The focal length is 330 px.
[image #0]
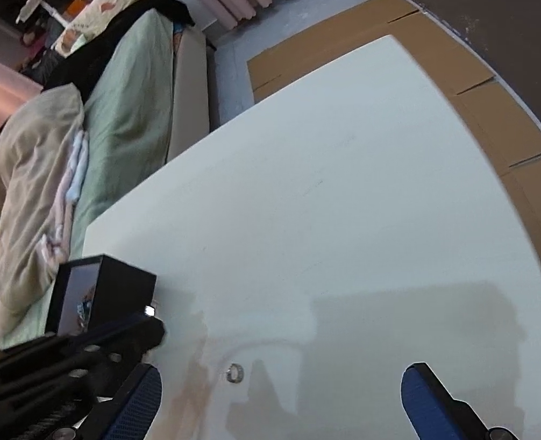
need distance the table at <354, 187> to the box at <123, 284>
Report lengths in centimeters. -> 19.5
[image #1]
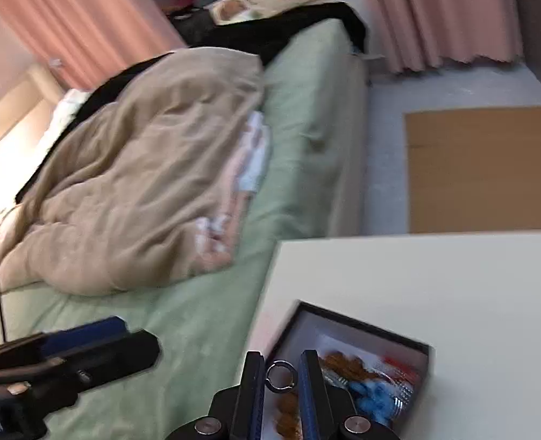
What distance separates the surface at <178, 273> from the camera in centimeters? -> 41.3
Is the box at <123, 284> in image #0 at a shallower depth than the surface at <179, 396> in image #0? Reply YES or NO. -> NO
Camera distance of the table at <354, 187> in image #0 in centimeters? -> 20.6
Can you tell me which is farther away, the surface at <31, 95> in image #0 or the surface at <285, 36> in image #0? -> surface at <31, 95> in image #0
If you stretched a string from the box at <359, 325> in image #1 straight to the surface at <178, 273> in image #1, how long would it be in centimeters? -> 27.1
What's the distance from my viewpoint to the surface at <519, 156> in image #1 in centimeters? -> 83.7
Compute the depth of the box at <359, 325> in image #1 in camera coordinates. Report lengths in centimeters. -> 21.0
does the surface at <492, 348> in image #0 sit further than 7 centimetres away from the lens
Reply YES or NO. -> YES
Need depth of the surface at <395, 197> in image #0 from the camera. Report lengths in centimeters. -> 18.7
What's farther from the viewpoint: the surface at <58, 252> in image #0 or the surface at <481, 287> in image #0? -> surface at <58, 252> in image #0
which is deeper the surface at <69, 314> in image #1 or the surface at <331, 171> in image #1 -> surface at <331, 171> in image #1
